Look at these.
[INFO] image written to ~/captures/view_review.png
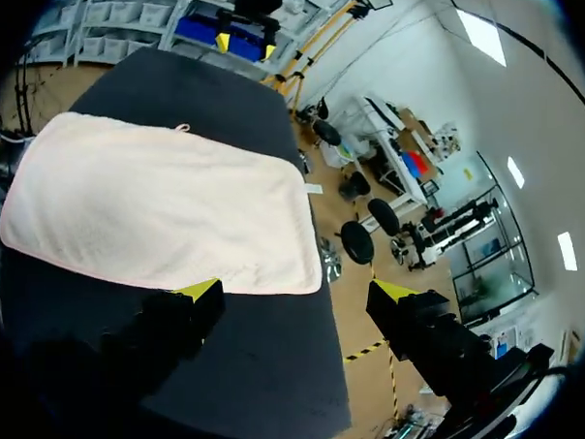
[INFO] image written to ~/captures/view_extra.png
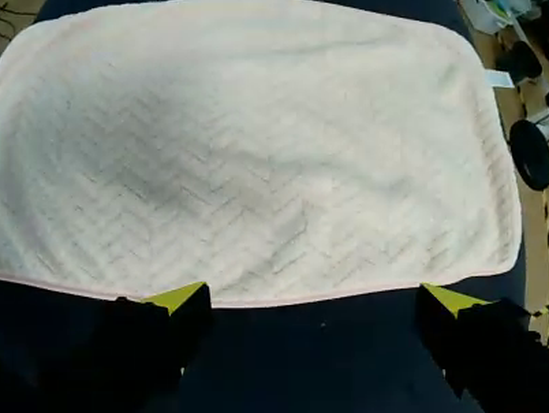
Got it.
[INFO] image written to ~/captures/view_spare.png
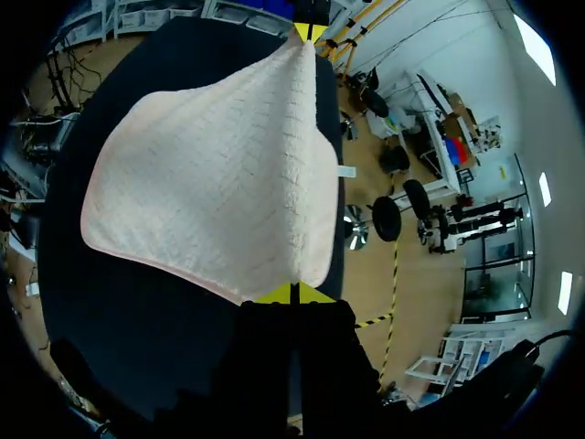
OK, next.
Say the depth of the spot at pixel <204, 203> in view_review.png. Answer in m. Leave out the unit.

0.345

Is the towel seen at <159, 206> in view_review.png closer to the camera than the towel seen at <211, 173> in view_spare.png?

no

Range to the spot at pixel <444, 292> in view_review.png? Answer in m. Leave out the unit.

2.599

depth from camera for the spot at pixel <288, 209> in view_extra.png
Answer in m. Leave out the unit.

0.234

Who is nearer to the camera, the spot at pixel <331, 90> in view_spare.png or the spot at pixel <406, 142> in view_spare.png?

spot at pixel <331, 90> in view_spare.png

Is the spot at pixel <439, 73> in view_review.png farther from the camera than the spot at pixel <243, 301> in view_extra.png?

yes

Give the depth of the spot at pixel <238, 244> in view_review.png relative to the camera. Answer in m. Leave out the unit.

0.346

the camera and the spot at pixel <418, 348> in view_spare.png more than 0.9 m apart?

yes

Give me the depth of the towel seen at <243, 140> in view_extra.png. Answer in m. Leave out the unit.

0.245

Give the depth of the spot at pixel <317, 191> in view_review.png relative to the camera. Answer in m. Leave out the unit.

0.529

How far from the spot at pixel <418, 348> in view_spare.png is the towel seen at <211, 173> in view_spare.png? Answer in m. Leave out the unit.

2.690

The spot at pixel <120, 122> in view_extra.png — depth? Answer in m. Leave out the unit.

0.238

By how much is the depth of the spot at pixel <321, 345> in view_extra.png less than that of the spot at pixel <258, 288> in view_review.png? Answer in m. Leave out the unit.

0.107

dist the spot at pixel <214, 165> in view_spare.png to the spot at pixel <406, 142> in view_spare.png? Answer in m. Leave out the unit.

2.646

